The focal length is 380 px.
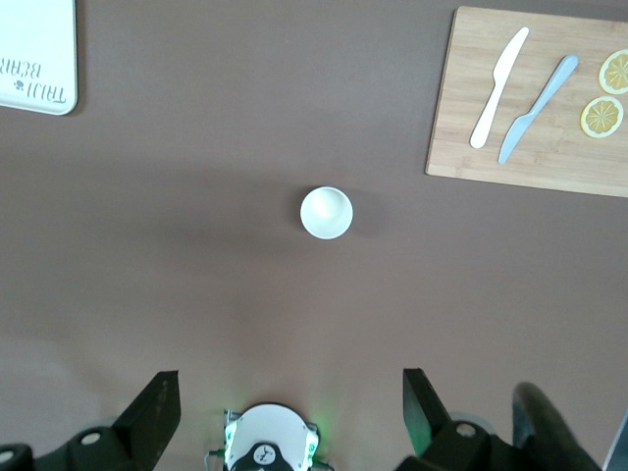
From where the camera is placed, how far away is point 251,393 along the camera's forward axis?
0.746 meters

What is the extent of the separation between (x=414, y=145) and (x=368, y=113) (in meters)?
0.089

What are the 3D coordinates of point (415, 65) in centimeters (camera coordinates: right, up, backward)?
(14.9, 25.8, -56.8)

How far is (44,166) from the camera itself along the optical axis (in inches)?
25.05

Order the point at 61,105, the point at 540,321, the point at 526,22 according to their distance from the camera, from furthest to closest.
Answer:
the point at 540,321, the point at 61,105, the point at 526,22

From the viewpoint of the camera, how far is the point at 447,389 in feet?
2.369

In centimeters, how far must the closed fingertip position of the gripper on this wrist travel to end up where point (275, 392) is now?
63.1

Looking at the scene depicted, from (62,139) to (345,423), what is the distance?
0.729m

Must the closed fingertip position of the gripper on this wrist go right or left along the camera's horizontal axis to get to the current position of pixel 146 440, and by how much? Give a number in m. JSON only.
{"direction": "left", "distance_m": 0.043}

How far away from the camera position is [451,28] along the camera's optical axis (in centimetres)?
54.8

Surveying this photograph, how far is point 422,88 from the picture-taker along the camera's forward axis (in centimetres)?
57.6

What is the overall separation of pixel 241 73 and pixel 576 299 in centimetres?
68.0

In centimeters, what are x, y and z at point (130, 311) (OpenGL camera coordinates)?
(-34.8, -13.9, -70.6)

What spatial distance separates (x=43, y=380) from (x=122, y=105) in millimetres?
576

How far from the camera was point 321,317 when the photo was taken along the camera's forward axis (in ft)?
2.271

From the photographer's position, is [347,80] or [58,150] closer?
[347,80]

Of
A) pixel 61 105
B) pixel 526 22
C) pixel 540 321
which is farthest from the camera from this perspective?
pixel 540 321

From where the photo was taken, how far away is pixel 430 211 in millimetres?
629

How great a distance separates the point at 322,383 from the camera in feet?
2.398

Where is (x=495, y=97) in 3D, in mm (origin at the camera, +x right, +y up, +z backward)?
(267, 209, -564)

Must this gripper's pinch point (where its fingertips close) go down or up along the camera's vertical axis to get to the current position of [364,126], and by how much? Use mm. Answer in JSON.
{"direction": "up", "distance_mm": 234}

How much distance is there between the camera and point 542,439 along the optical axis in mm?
96

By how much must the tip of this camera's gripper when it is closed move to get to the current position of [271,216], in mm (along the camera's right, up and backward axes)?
(-65, 95, -481)

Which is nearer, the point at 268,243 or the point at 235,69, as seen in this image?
the point at 235,69

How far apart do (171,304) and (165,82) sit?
0.383 m

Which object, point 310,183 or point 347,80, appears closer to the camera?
point 347,80

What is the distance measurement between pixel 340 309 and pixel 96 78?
55.2 cm
